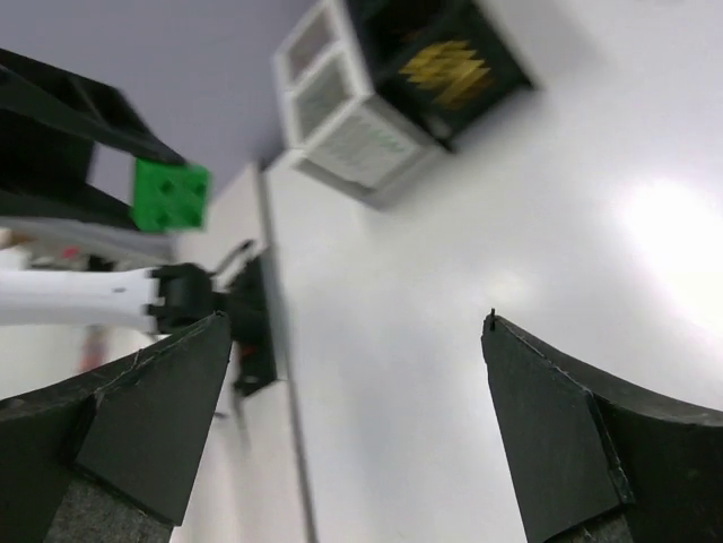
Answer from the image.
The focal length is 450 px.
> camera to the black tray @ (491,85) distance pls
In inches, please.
About 17.2 inches from the camera.
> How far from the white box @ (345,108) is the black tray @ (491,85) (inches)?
Around 5.8 inches.
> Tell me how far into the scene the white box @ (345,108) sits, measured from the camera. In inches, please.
Somewhere near 16.5 inches.
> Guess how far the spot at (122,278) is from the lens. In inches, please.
19.9 inches from the camera.
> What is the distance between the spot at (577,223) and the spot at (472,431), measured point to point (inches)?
Roughly 7.6 inches.
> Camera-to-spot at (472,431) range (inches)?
It's 14.7 inches away.
